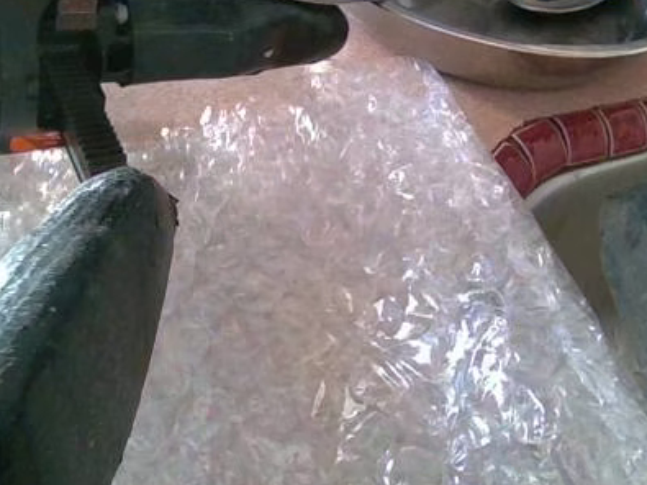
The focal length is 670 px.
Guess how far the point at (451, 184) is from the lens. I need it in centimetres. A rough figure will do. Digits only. 17
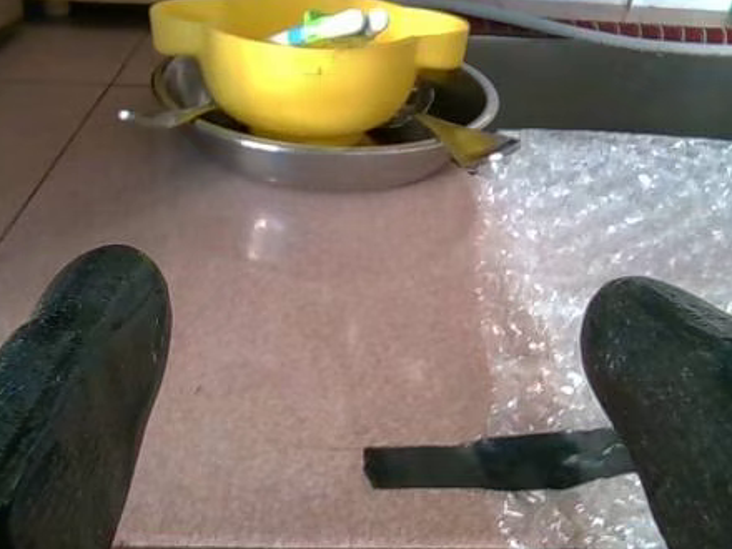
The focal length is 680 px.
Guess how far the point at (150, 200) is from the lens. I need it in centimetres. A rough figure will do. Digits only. 28
